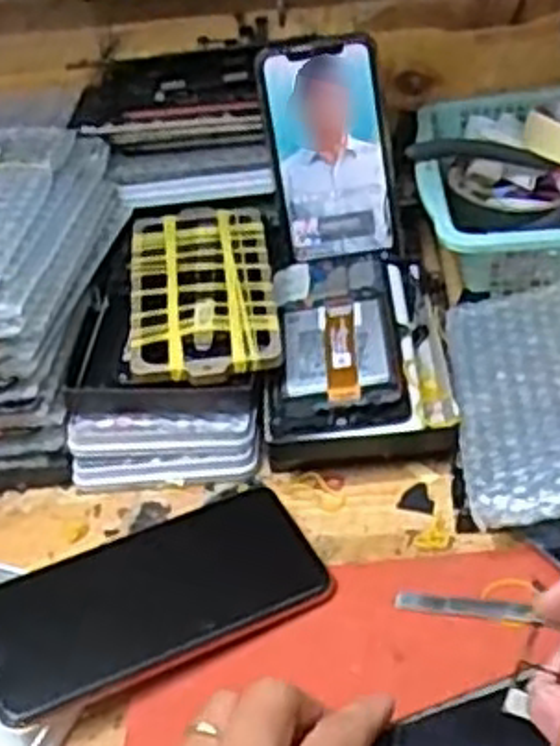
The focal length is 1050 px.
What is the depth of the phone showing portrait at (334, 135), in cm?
65.6
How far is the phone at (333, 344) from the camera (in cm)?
60.6
